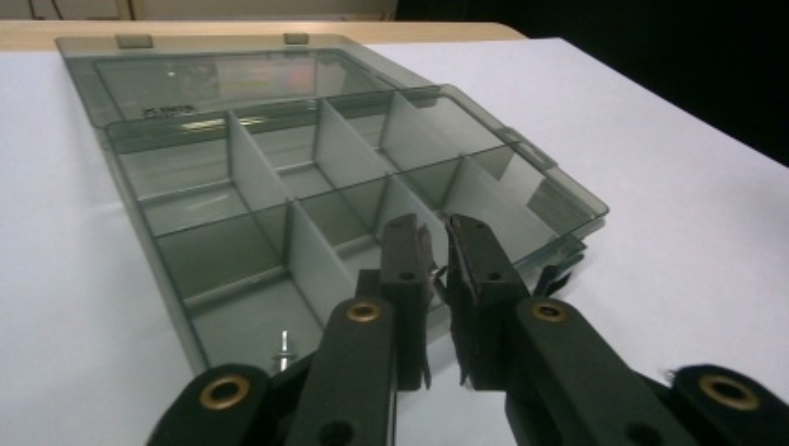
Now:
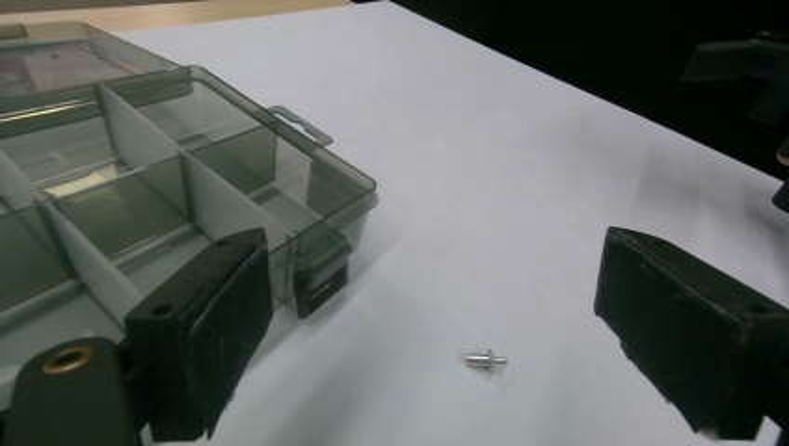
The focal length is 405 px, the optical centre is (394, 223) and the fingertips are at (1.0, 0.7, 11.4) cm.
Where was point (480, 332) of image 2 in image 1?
[675, 356]
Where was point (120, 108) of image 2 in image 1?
[408, 112]
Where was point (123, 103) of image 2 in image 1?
[414, 108]
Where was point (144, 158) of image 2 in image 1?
[415, 157]
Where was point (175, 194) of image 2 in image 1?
[437, 190]
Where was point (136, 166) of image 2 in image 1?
[408, 163]
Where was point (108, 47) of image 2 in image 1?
[364, 58]
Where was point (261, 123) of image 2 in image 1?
[503, 141]
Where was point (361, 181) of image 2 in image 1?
[593, 204]
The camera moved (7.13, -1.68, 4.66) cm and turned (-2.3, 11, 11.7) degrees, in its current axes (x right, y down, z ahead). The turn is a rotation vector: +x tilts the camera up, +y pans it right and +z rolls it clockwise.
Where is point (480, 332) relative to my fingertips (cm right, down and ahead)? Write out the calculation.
In image 1: (675, 356)
Lens distortion: small
Corrected for the turn = (675, 356) rotated by (2.3, -11, -11.7) degrees = (587, 280)
Shift in x = 587 - 480 = 107 px
Pixels from centre = 587 - 394 = 193 px
Depth = (focal length · move right - pixels from centre · move ahead) / shift = (405 · 7.13 - 193 · 4.66) / 107 = (2887.65 - 899.38) / 107 = 1988.27 / 107 = 18.6 cm
Right of the camera = (x - centre x) · depth / focal length = (480 - 394) · 18.6 / 405 = 3.9 cm
Down from the camera = (y - centre y) · depth / focal length = (332 - 223) · 18.6 / 405 = 5.0 cm
From the fingertips = (right, down, depth) - fingertips = (3.9, 5.0, 18.6) - (1.0, 0.7, 11.4) = (2.9, 4.3, 7.2) cm
Between the fingers? no
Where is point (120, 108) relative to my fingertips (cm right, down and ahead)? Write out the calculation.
In image 1: (408, 112)
Lens distortion: small
Corrected for the turn = (408, 112) rotated by (2.3, -11, -11.7) degrees = (305, 100)
Shift in x = 305 - 120 = 185 px
Pixels from centre = 305 - 394 = -89 px
Depth = (focal length · move right - pixels from centre · move ahead) / shift = (405 · 7.13 - (-89) · 4.66) / 185 = (2887.65 - (-414.74)) / 185 = 3302.39 / 185 = 17.9 cm
Right of the camera ≈ -12.3 cm
Down from the camera ≈ -5.1 cm
From the fingertips = (right, down, depth) - fingertips = (-12.3, -5.1, 17.9) - (1.0, 0.7, 11.4) = (-13.3, -5.8, 6.5) cm
Between the fingers? no
